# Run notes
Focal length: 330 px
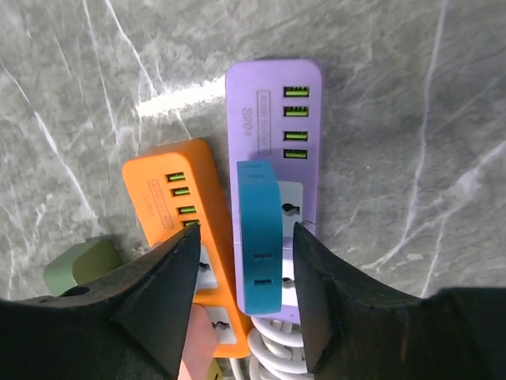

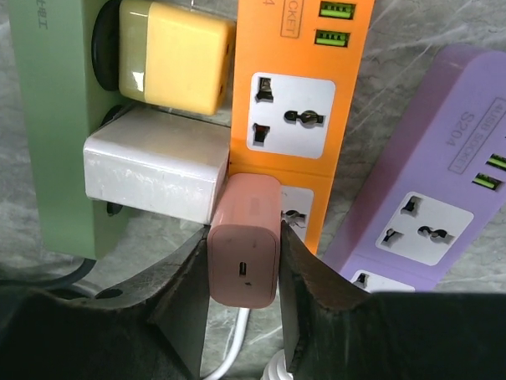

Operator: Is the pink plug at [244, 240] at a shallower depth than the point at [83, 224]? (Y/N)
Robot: Y.
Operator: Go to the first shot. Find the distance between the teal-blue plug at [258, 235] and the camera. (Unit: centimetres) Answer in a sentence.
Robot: Along the camera's viewing axis, the teal-blue plug at [258, 235] is 13.5 cm out.
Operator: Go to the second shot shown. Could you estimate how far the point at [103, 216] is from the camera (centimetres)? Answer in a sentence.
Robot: Looking through the camera, the point at [103, 216] is about 17.2 cm away.
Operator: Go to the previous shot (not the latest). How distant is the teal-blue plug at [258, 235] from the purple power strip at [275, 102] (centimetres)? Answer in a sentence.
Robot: Measured point to point, the purple power strip at [275, 102] and the teal-blue plug at [258, 235] are 6.9 cm apart.
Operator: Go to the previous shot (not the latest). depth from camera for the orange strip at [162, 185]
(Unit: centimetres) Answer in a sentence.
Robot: The orange strip at [162, 185] lies at roughly 19.9 cm from the camera.
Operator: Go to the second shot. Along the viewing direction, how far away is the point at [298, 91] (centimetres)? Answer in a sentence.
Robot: Relative to the camera, the point at [298, 91] sits at a depth of 13.1 cm.
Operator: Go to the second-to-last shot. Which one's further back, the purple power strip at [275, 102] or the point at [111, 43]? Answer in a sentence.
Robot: Of the purple power strip at [275, 102] and the point at [111, 43], the more remote from the camera is the point at [111, 43].
